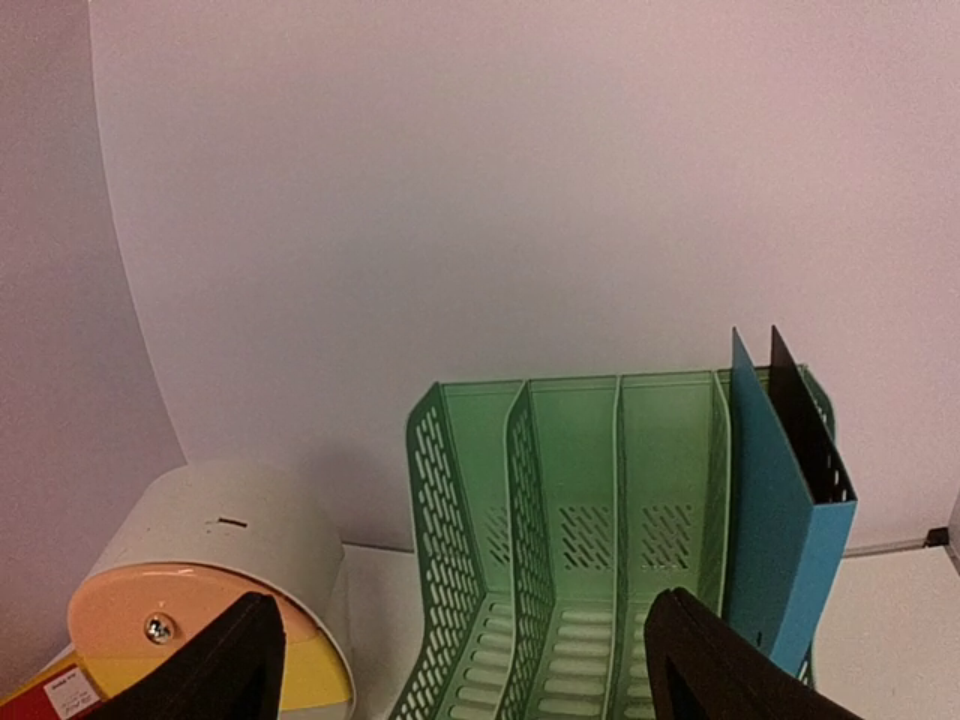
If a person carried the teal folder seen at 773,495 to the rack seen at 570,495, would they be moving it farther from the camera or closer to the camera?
farther
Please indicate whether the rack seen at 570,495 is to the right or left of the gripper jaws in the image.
right
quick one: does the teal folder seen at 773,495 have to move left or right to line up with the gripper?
left
